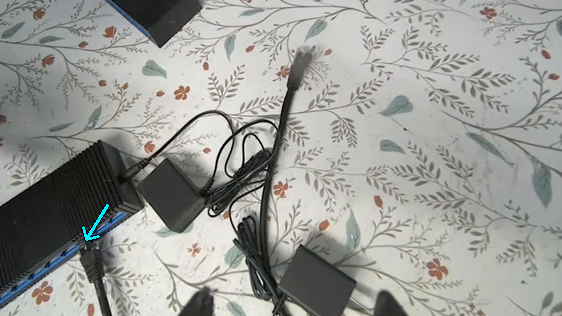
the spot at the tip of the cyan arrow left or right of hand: left
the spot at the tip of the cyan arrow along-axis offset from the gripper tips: 14cm
